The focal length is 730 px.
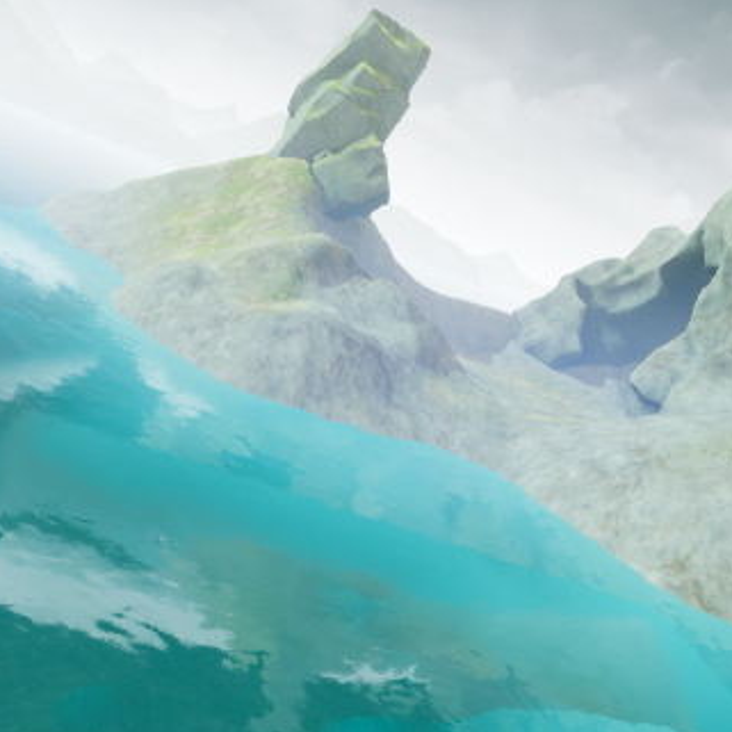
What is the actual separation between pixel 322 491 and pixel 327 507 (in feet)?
3.34

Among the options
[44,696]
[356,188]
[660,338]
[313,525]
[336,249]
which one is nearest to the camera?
[44,696]

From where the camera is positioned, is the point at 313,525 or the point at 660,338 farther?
the point at 660,338

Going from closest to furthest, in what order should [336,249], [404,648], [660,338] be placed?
[404,648], [336,249], [660,338]

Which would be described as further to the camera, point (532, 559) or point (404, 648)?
point (532, 559)

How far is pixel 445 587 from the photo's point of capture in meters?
33.2

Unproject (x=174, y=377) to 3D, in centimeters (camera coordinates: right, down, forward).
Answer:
(-1061, 79, 3996)

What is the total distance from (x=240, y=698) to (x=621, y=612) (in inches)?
734

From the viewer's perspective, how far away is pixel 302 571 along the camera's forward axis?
3194 cm

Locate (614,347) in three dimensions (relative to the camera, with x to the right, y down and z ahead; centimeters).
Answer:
(2244, -101, 7038)

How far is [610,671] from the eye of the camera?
31.7 meters

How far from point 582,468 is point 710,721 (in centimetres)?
1557

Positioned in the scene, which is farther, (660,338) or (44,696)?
(660,338)

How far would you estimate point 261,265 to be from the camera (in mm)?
48918

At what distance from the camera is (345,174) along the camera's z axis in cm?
6658

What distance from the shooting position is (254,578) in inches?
1241

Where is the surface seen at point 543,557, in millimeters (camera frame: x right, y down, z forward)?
(9362, 10299, 38350)

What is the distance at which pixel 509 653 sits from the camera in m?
30.8

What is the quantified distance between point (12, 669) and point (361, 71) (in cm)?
5996

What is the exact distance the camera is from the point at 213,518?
3360cm

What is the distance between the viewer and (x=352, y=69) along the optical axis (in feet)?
231

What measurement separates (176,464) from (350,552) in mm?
9520

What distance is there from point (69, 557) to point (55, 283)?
32.1 m
